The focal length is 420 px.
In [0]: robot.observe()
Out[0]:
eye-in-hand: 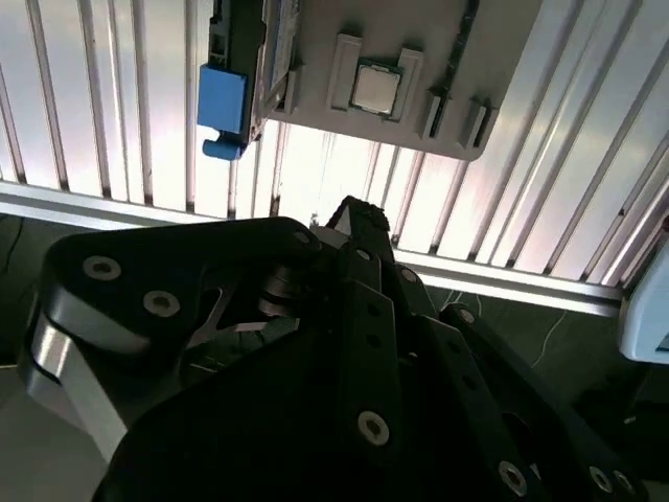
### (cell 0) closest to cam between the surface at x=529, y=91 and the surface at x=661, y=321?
surface at x=529, y=91

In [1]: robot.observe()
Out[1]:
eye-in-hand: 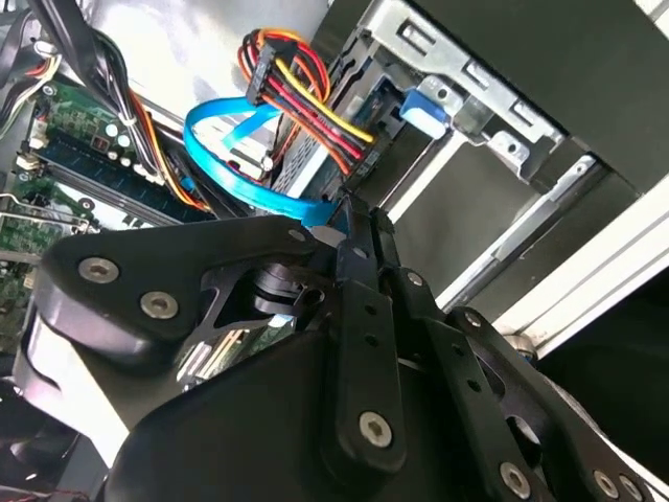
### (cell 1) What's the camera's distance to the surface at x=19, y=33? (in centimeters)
18.8

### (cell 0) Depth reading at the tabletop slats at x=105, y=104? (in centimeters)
35.1

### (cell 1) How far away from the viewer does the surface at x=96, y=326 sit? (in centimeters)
6.5

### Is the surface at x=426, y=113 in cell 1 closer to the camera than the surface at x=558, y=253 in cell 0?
yes

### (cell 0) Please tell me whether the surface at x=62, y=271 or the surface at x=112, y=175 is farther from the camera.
surface at x=112, y=175

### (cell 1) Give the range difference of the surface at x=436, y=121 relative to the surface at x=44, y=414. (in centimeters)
-17.5

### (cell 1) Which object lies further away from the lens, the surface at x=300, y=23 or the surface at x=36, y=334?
surface at x=300, y=23

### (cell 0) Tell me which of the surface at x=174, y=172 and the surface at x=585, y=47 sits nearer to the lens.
surface at x=585, y=47

